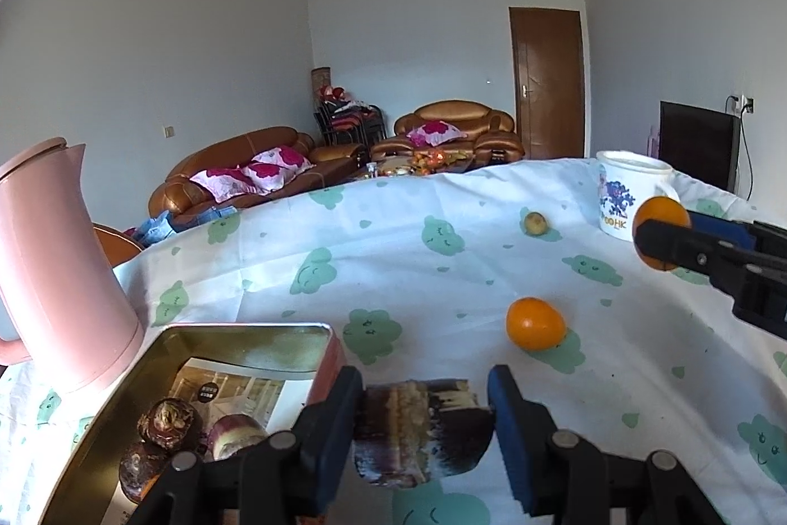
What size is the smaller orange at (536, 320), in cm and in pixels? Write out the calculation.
Physical size: about 3.6 cm
Opposite edges: (536, 297), (536, 351)
Size in pixels = 351 - 297 = 54 px
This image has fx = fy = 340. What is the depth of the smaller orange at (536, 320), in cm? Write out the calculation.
Distance from the camera = focal length * physical size / size in pixels = 340 * 3.6 / 54 = 22.7 cm
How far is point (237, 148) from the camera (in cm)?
250.3
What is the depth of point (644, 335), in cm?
22.2
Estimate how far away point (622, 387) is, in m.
0.186
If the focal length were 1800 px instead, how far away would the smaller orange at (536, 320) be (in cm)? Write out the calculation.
Distance from the camera = focal length * physical size / size in pixels = 1800 * 3.6 / 54 = 120.0 cm
